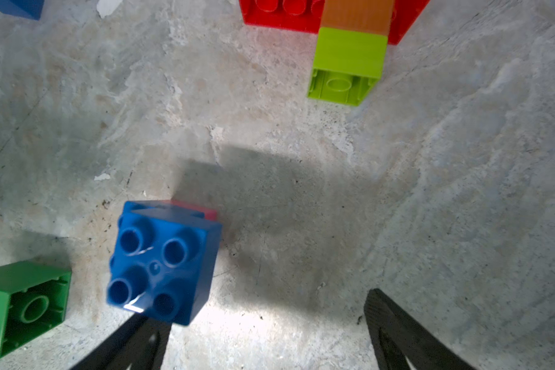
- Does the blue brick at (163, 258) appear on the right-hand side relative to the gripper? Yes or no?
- No.
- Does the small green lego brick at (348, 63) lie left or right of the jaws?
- Right.
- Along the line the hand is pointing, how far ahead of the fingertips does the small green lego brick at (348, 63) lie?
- 5.2 centimetres.
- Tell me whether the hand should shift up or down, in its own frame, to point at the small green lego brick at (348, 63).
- Up.
